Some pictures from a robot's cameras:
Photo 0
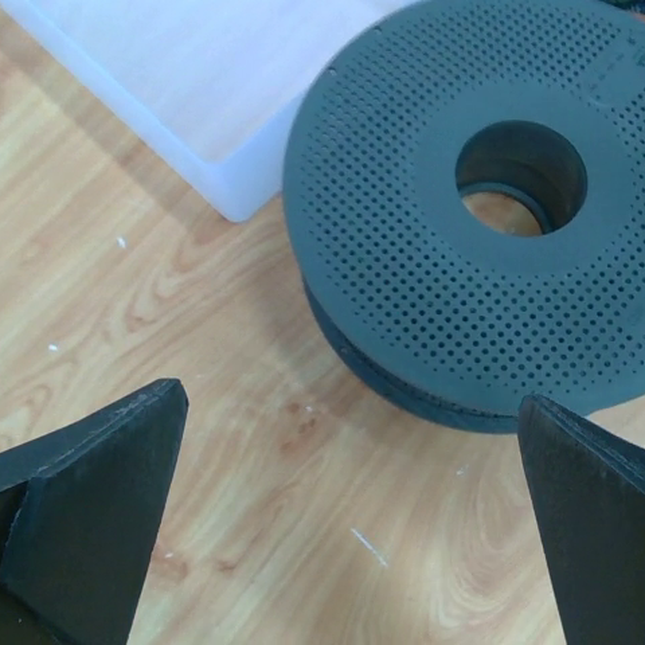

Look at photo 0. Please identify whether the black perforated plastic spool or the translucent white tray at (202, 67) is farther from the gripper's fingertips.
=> The translucent white tray.
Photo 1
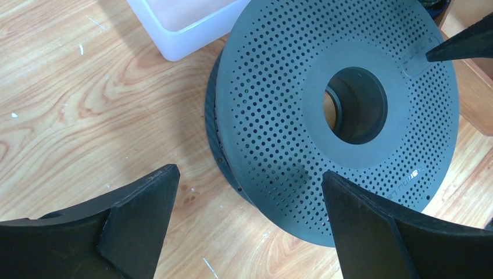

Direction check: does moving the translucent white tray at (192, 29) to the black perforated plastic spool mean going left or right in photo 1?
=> Right.
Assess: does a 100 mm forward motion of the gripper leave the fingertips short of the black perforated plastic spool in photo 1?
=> No.
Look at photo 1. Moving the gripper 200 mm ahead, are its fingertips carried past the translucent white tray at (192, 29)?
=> Yes.
